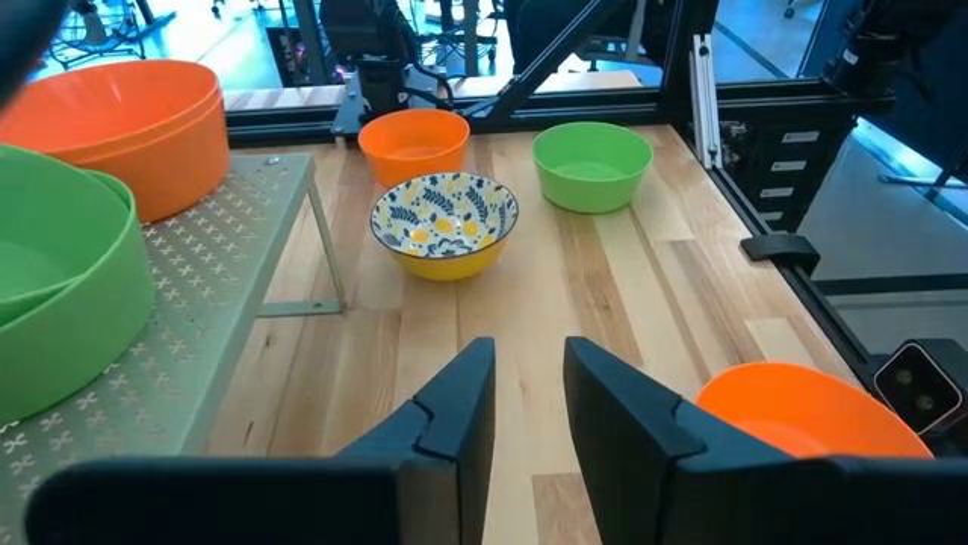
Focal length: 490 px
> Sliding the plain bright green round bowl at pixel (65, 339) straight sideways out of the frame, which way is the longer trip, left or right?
Right
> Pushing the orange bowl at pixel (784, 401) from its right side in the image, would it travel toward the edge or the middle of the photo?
The middle
